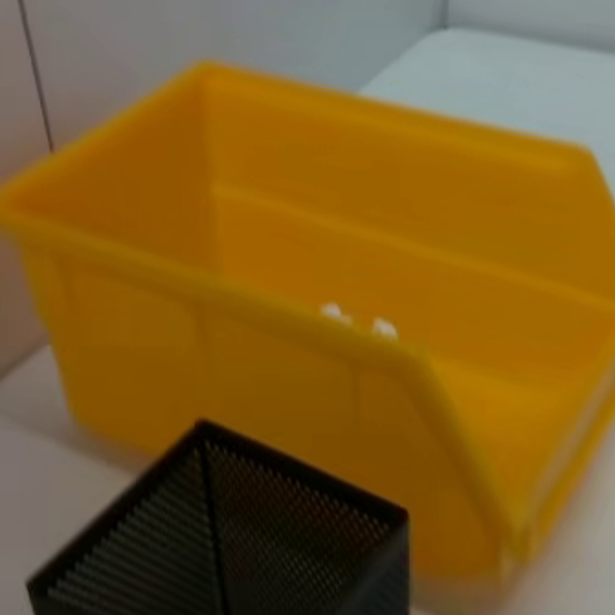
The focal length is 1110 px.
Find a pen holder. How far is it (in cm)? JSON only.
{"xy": [234, 599], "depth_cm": 36.2}
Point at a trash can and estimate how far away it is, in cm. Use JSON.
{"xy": [307, 324], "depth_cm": 35.3}
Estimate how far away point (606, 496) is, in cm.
44.1
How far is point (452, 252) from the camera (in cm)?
47.2
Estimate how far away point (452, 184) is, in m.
0.46
